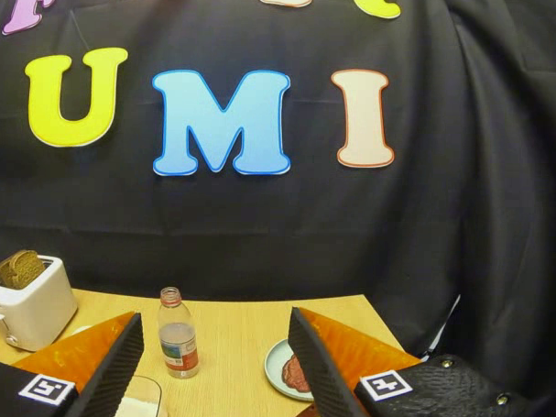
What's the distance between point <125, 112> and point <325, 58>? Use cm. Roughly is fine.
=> The distance is about 55 cm.
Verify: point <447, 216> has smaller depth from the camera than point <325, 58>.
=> nope
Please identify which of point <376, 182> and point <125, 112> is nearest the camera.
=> Should be point <125, 112>.
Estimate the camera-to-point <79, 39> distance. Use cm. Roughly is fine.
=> It's roughly 53 cm from the lens.
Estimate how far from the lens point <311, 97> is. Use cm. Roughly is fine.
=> Close to 71 cm.
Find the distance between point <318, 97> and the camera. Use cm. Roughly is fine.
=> 71 cm.
